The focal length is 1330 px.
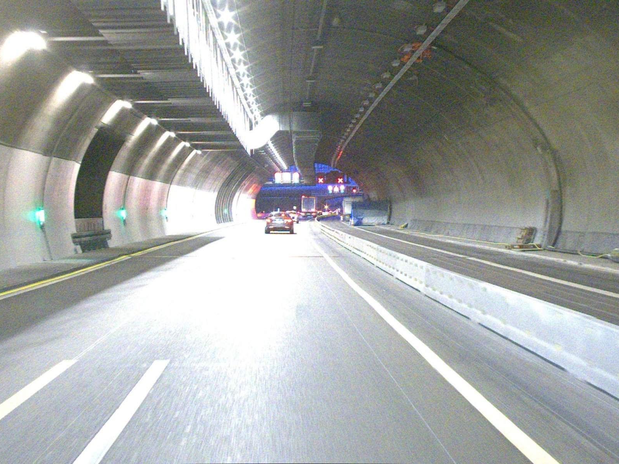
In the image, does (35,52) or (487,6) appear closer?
(35,52)

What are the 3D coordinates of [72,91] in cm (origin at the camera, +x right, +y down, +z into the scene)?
(-612, -360, 3414)

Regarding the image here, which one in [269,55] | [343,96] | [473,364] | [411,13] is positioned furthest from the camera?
[343,96]

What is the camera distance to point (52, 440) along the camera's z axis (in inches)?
340

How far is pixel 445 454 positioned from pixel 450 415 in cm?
157

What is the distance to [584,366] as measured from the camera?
39.1ft

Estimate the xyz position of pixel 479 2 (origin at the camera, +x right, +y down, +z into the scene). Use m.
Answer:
(4.80, -6.43, 37.46)

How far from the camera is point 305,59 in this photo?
58.4 meters

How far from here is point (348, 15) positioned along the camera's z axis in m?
43.7

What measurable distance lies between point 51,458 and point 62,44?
22397mm

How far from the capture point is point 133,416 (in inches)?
379

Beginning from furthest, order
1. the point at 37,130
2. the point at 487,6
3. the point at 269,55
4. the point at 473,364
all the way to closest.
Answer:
the point at 269,55
the point at 487,6
the point at 37,130
the point at 473,364

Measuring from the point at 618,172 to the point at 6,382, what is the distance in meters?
31.6

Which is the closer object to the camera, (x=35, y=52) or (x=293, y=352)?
(x=293, y=352)

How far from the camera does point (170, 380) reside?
11786 mm

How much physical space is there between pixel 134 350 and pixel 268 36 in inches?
1392

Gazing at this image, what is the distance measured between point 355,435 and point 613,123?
31547 mm

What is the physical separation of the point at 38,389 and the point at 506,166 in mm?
50364

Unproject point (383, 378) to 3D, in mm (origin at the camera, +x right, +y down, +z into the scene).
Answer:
(667, 1310, 11921)

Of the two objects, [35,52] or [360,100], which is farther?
[360,100]

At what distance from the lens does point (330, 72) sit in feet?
212

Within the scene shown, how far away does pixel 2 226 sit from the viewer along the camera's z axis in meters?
31.2

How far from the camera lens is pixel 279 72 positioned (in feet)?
203
